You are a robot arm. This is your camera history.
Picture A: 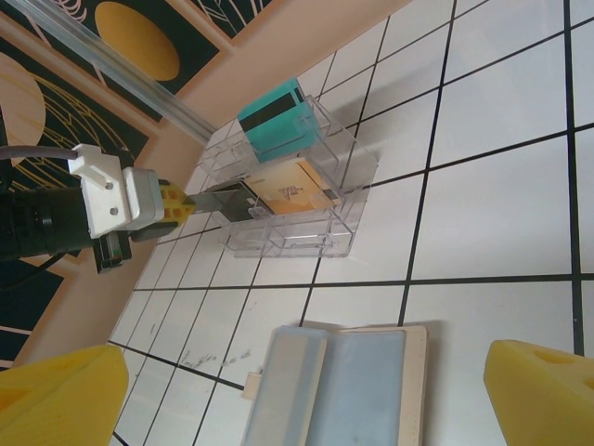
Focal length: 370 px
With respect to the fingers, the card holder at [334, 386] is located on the right.
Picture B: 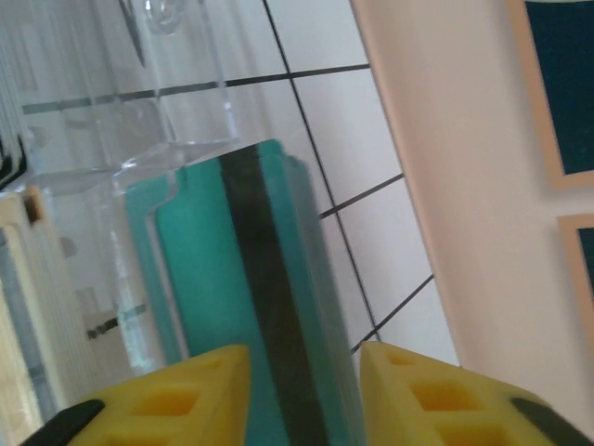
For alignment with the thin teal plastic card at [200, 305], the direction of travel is left.
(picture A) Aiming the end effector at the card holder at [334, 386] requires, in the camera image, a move down.
